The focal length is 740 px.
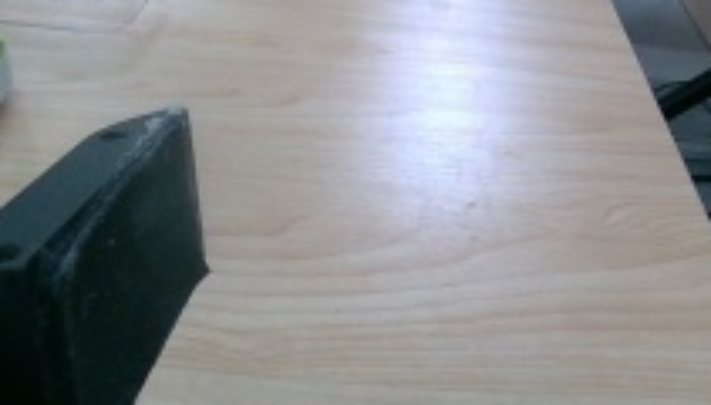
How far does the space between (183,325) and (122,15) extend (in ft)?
0.79

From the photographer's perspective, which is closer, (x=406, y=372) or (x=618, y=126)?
(x=406, y=372)

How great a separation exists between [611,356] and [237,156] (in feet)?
0.64

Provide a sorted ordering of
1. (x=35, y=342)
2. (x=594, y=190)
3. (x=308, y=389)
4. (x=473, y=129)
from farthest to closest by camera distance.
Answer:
1. (x=473, y=129)
2. (x=594, y=190)
3. (x=308, y=389)
4. (x=35, y=342)

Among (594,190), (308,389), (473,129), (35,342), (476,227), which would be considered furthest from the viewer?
(473,129)

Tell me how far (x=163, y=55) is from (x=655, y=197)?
0.28 meters

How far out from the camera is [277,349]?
11.00 inches

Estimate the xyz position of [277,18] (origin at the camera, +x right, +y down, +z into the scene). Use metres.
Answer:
(-0.050, -0.119, 0.476)

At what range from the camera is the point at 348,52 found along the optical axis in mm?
443

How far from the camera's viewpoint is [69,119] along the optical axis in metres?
0.38

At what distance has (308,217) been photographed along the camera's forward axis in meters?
0.33

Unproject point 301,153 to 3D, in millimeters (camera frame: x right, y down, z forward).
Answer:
(-26, -25, 367)

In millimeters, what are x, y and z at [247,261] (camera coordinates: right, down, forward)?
(-43, 23, 312)

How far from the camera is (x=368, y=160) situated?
364 millimetres

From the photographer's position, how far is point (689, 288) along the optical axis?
0.30m

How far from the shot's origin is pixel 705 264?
313mm

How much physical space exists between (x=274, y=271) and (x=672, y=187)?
0.657 ft

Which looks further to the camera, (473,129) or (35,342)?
(473,129)

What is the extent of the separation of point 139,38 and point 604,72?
283 millimetres

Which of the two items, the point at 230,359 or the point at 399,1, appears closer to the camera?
the point at 230,359

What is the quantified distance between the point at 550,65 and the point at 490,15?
73 millimetres

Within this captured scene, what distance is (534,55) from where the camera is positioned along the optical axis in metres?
0.45

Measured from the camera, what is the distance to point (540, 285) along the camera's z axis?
305 mm
